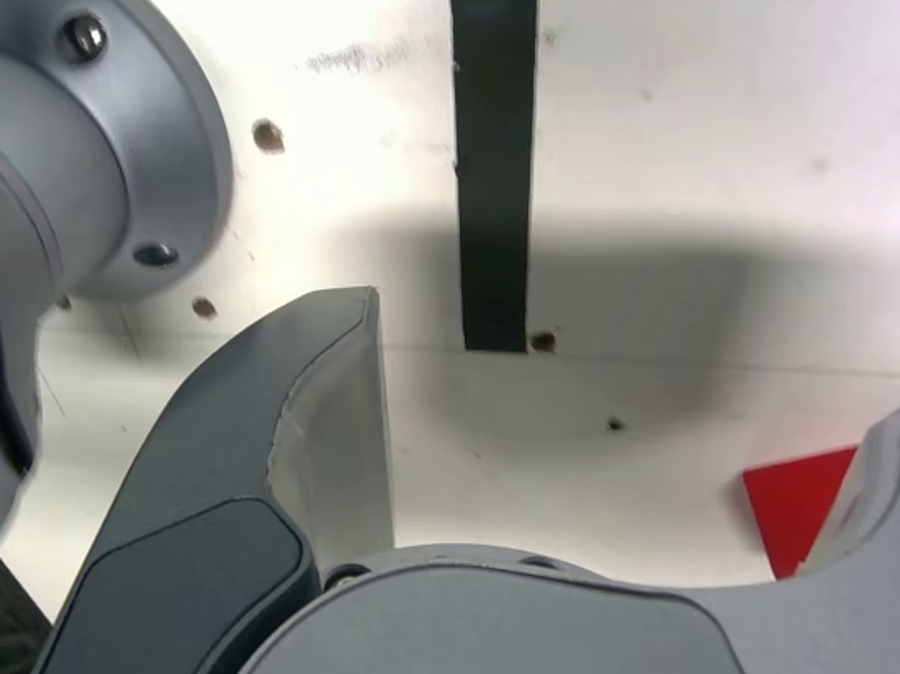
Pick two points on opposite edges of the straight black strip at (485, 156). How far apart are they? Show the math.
Real size ≈ 2.0 cm
Edge pixels: (455, 156), (531, 156)
Size in pixels = 531 − 455 = 76 px
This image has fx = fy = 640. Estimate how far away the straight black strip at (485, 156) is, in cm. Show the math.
Depth = focal length × real size / size in pixels = 640 × 2.0 / 76 = 16.8 cm
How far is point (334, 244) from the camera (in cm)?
19.6
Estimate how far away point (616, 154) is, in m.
0.16
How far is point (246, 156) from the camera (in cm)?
18.4
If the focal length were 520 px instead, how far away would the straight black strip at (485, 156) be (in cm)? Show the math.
Depth = focal length × real size / size in pixels = 520 × 2.0 / 76 = 13.7 cm
